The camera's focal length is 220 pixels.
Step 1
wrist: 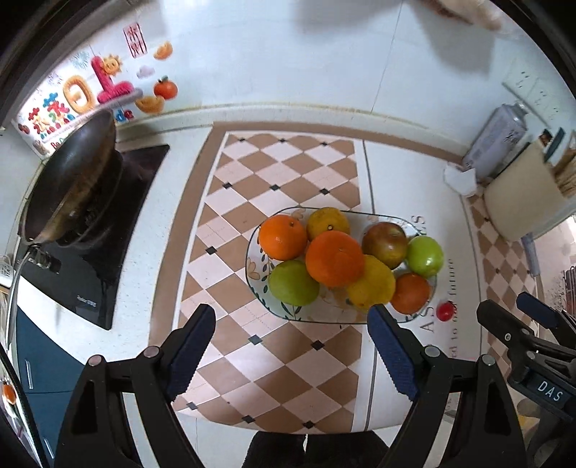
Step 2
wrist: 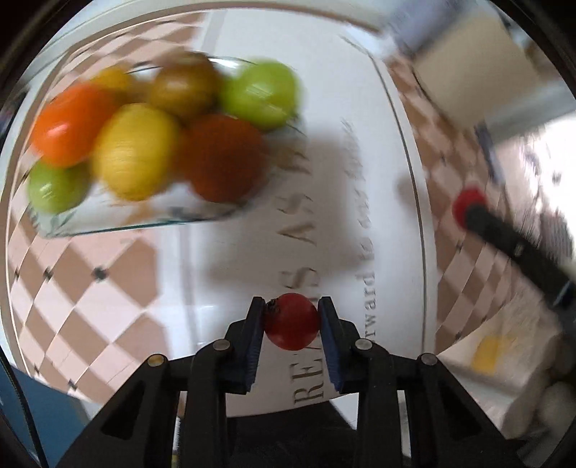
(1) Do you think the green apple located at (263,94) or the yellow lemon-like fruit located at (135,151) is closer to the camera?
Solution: yellow lemon-like fruit
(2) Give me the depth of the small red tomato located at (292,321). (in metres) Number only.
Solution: 0.109
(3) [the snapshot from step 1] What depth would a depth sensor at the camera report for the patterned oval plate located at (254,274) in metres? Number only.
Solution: 0.283
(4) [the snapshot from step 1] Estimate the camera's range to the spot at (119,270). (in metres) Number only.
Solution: 0.301
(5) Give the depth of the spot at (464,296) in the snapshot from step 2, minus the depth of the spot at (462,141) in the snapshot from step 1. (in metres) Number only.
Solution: -0.138
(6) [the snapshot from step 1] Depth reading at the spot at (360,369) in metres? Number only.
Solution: 0.257
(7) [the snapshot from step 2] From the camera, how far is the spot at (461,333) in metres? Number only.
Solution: 0.239
